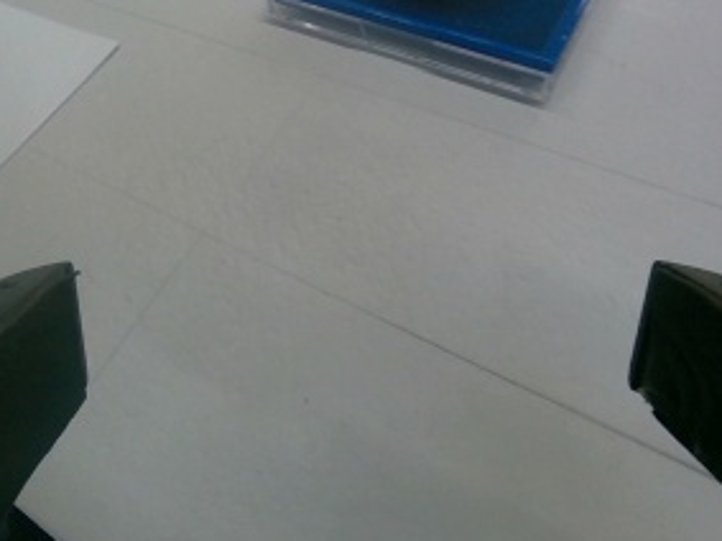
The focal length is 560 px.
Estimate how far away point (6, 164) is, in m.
0.243
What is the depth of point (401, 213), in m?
0.207
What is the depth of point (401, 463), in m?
0.163
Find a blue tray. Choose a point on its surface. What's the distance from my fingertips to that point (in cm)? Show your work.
Where the fingertips would meet: pixel (348, 289), depth ≈ 11.2 cm
Blue tray: pixel (442, 1), depth ≈ 23.9 cm
Ahead = object depth - fingertip depth = 23.9 - 11.2 = 12.7 cm
Right of the fingertips ≈ 5.1 cm
Down from the fingertips ≈ -11.6 cm
Total distance = √(ahead² + right² + down²) = √(12.7² + 5.1² + (-11.6)²) = 17.9 cm
